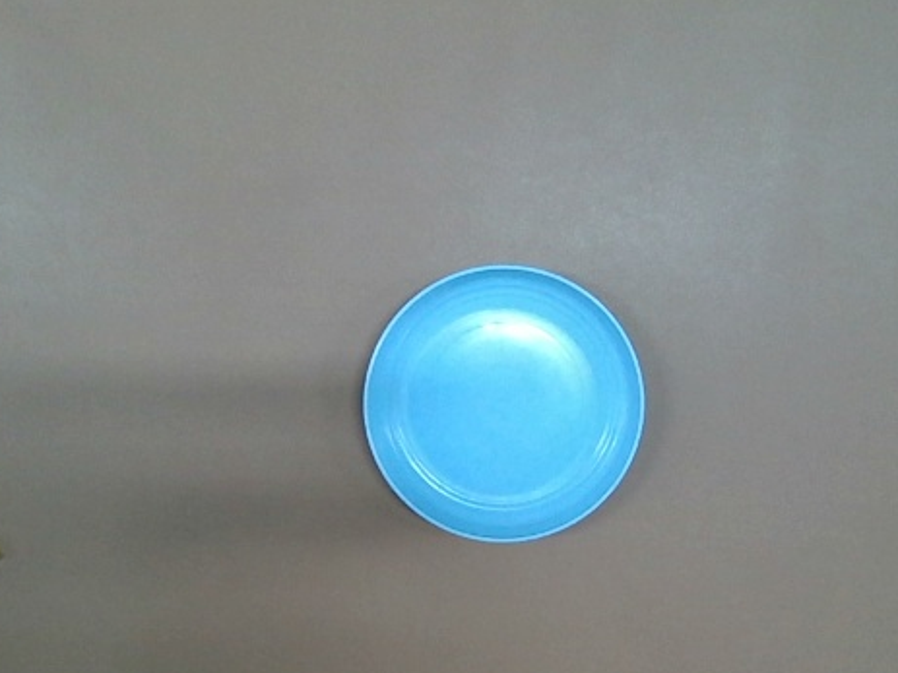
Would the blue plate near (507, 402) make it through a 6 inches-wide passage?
no
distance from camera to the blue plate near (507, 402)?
546 millimetres
